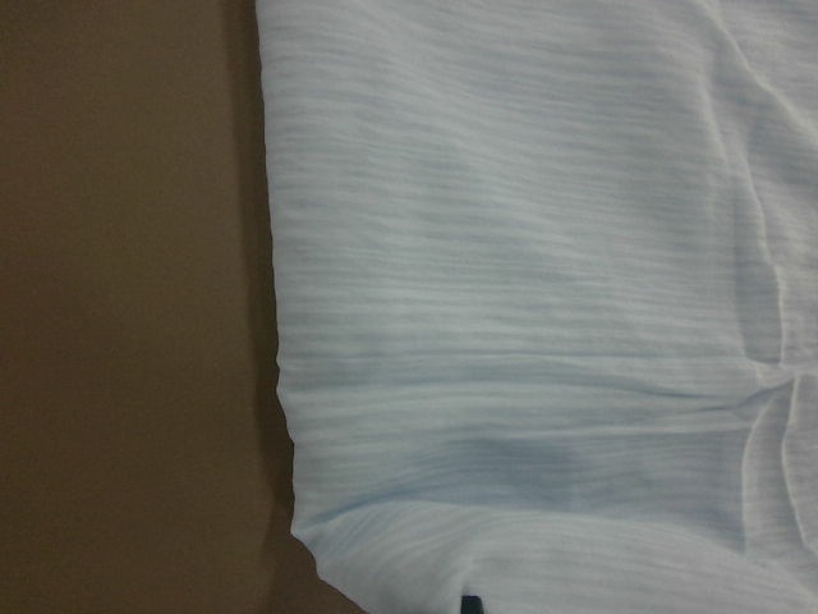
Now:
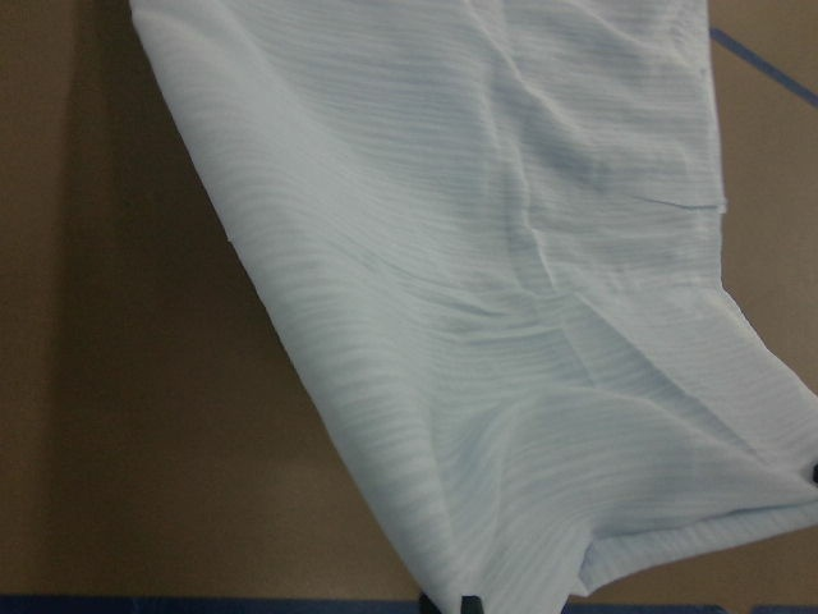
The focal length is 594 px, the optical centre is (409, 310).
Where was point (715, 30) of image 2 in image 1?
out of view
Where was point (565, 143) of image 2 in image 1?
[804, 152]
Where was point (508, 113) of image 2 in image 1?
[734, 113]
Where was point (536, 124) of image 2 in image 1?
[768, 127]
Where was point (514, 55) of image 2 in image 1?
[739, 39]
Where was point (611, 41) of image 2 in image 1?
out of view
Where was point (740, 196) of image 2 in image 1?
out of view
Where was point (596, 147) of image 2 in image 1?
out of view
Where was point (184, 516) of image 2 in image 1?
out of view
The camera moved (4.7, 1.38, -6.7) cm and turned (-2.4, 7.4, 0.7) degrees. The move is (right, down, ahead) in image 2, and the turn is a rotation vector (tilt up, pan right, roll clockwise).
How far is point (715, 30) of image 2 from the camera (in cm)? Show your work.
In image 1: out of view, so can't triangulate
Depth by eye ≈ 41.4 cm
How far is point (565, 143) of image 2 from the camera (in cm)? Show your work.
In image 1: (804, 152)
Lens distortion: small
Without the rotation = (804, 152) rotated by (2.4, -7.4, -0.7) degrees = (703, 133)
Shift in x = 703 − 565 = 138 px
Pixels from centre = 703 − 409 = 294 px
Depth = (focal length × move right − pixels from centre × move ahead) / shift = (594 × 4.7 − 294 × (-6.7)) / 138 = (2791.8 − (-1969.8)) / 138 = 4761.6 / 138 = 34.5 cm
